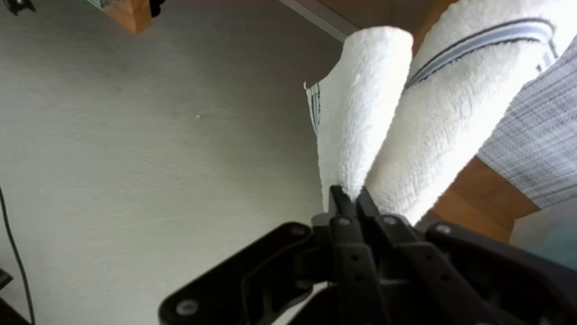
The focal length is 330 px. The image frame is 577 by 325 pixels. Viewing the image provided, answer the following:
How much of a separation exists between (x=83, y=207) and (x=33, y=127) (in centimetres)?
23.5

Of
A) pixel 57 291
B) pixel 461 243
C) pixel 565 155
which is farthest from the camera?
pixel 57 291

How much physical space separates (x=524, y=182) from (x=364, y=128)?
0.350m

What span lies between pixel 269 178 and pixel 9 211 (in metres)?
0.540

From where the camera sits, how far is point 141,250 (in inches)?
27.13

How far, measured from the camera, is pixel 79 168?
0.736 meters

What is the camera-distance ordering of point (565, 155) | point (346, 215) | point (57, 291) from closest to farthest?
point (346, 215)
point (565, 155)
point (57, 291)

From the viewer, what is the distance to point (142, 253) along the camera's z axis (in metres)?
0.687

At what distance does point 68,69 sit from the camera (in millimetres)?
832

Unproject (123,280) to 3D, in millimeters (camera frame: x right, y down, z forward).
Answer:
(-335, 232, 662)

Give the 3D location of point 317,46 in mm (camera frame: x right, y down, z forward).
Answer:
(81, -362, 1015)

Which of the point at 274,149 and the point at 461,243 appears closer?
the point at 461,243

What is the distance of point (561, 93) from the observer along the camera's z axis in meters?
0.317

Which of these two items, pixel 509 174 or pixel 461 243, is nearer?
pixel 461 243

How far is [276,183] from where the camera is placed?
795mm

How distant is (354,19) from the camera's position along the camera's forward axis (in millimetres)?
1090

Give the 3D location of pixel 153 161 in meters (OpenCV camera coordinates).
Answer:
(-0.321, -0.008, 0.770)

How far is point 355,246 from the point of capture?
10.2 cm

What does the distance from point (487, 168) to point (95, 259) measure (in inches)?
28.16

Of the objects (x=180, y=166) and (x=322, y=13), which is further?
(x=322, y=13)

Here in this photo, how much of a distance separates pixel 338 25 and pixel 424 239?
1067 millimetres

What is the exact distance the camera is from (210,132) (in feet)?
2.702

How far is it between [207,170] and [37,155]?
0.368 meters
